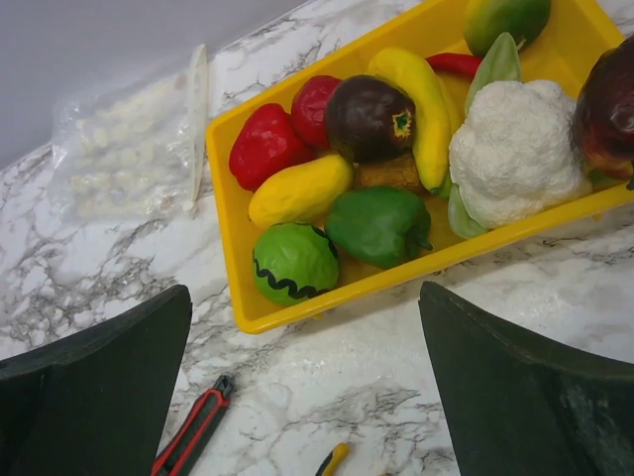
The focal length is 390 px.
Operator: How far is the green pepper at column 379, row 223 from the end of the gripper fingers?
Robot: The fingertips are 17.7 cm from the green pepper at column 379, row 223.
Operator: Moving forward 10 cm along where it's aimed, does the hand stay short of the yellow tray at column 580, row 32? (yes/no)
Robot: Yes.
Operator: The yellow tray at column 580, row 32, relative to the gripper: left side or right side?
Robot: That's right.
